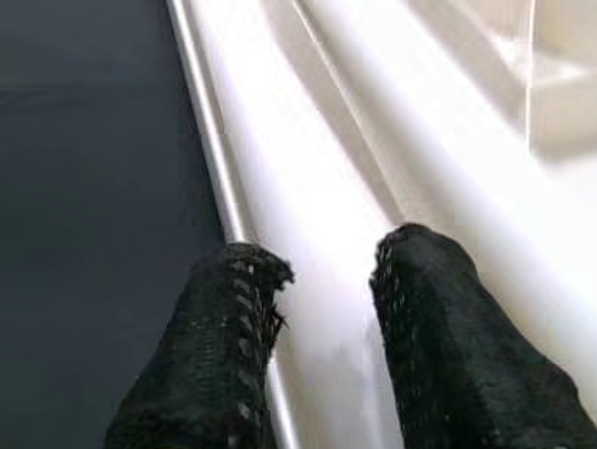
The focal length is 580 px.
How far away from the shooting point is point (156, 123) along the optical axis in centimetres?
26.7

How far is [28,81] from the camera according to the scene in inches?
11.63

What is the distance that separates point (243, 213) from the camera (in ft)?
0.652

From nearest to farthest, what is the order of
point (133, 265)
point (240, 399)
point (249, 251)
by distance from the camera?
point (240, 399) → point (249, 251) → point (133, 265)

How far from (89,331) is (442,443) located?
0.155 metres

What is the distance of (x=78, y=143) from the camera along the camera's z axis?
0.855ft

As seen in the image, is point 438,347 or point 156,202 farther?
point 156,202

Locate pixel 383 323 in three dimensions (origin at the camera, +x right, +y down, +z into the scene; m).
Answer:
(0.013, 0.015, 0.088)

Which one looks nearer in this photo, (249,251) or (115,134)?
(249,251)

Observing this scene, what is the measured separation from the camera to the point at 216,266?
0.286 feet

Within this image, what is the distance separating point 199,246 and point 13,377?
0.247ft

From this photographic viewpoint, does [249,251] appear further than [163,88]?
No

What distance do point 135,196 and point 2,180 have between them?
0.203 feet

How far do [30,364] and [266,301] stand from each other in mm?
136

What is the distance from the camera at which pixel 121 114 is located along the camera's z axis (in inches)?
10.75

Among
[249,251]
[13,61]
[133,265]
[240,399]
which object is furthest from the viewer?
[13,61]

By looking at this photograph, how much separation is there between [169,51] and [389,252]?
25.1cm

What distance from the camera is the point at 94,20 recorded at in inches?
13.11

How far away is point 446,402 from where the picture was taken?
0.065 meters

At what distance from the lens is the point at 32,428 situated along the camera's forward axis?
170mm

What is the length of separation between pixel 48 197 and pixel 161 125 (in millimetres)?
60

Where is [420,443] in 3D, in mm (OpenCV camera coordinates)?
(14, 26, 68)

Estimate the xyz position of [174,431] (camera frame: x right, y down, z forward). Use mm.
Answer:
(-13, 21, 58)
